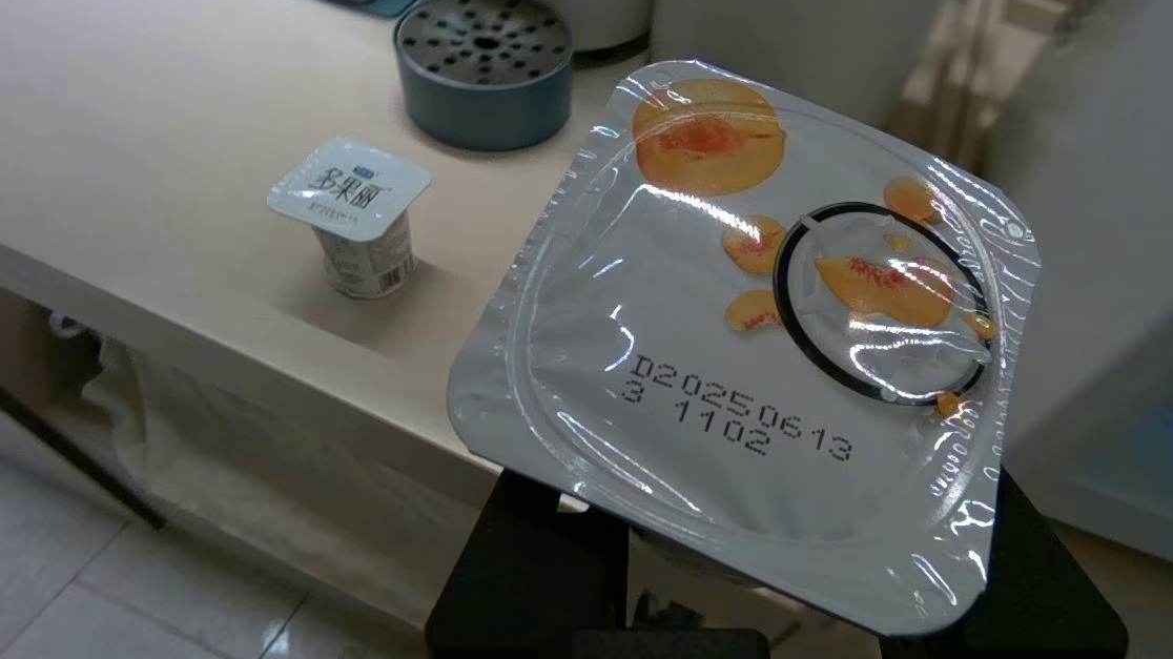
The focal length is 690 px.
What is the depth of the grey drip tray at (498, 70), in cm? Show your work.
Real size ~ 11.3 cm
Edges: (399, 70), (572, 70)
Size in pixels = 572 - 399 = 173 px
Distance = focal length * real size / size in pixels = 690 * 11.3 / 173 = 45.1 cm
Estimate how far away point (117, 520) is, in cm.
112.5
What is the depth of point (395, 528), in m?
0.758
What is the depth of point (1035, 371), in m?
0.317
